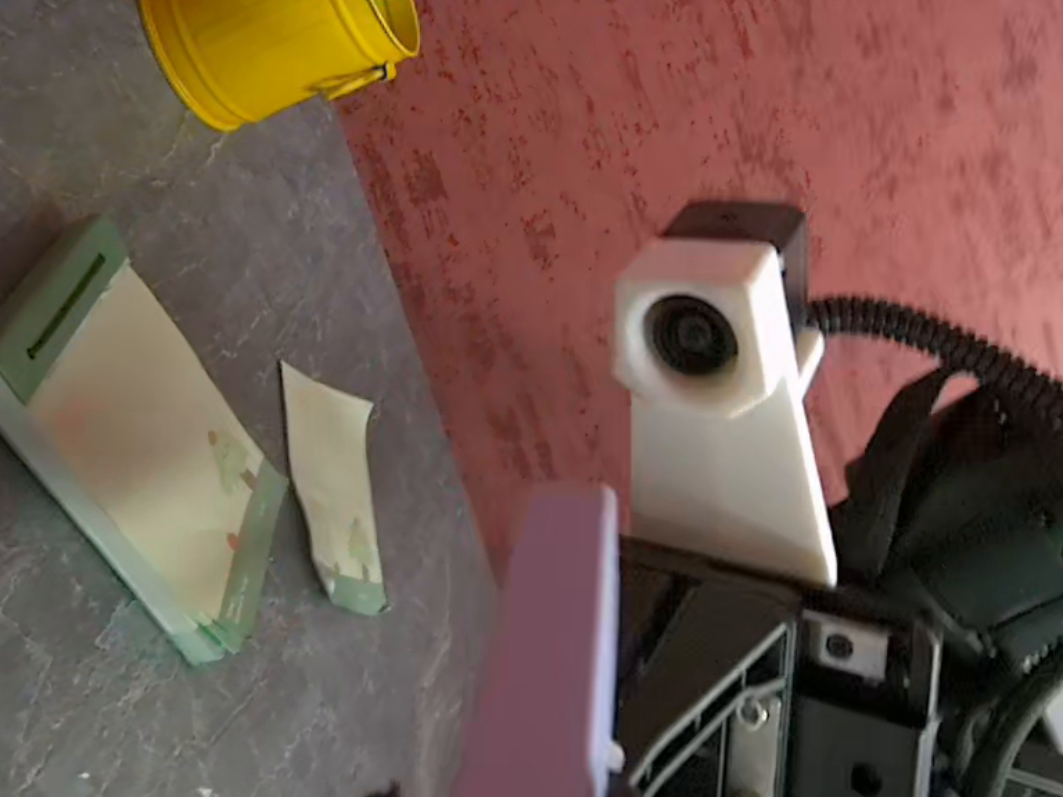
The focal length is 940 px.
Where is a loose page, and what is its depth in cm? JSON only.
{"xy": [331, 489], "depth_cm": 51.2}
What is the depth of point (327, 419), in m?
0.532
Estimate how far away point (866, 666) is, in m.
0.200
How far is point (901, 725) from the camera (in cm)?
19.6
